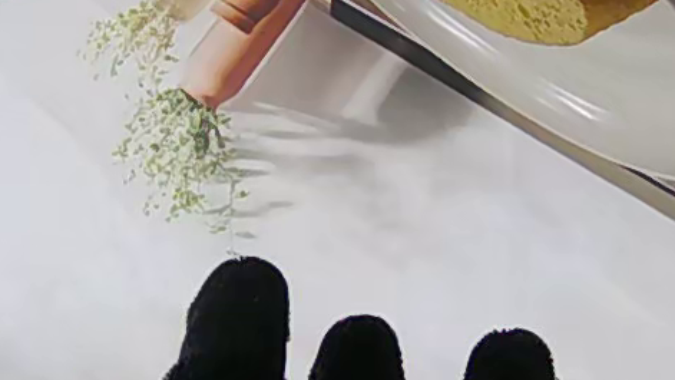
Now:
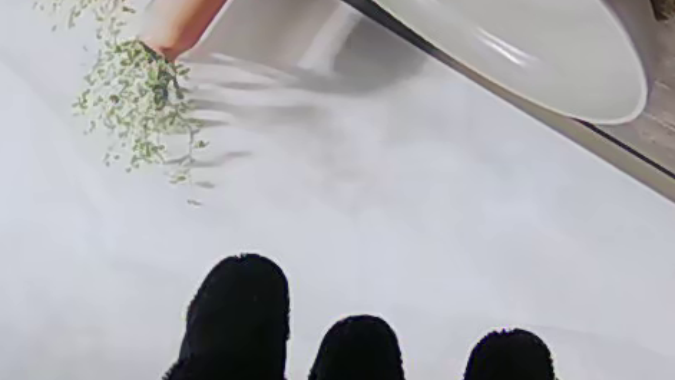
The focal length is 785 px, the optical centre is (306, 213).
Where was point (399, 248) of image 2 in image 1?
[446, 304]
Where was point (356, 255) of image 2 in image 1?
[401, 310]
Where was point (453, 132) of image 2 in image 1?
[503, 184]
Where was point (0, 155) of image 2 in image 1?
[38, 202]
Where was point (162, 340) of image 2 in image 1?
out of view
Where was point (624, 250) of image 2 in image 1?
out of view
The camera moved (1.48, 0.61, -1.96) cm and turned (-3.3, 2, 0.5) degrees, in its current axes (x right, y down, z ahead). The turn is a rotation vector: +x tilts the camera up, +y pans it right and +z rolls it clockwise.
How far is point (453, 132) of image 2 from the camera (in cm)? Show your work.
Same point in image 1: (503, 184)
Lens distortion: small
Corrected for the turn = (503, 184) rotated by (3.3, -2, -0.5) degrees = (474, 137)
Parallax in x = 474 − 453 = 21 px
Pixels from centre = 474 − 306 = 168 px
Depth = (focal length × move right − pixels from centre × move ahead) ÷ parallax = (785 × 1.48 − 168 × (-1.96)) ÷ 21 = (1161.8 − (-329.28)) ÷ 21 = 1491.08 ÷ 21 = 71.0 cm
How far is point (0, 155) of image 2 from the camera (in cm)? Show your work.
Same point in image 1: (38, 202)
Lens distortion: small
Corrected for the turn = (38, 202) rotated by (3.3, -2, -0.5) degrees = (6, 159)
Parallax in x = 6 − 0 = 6 px, too small to triangulate
Depth ≈ 89.0 cm
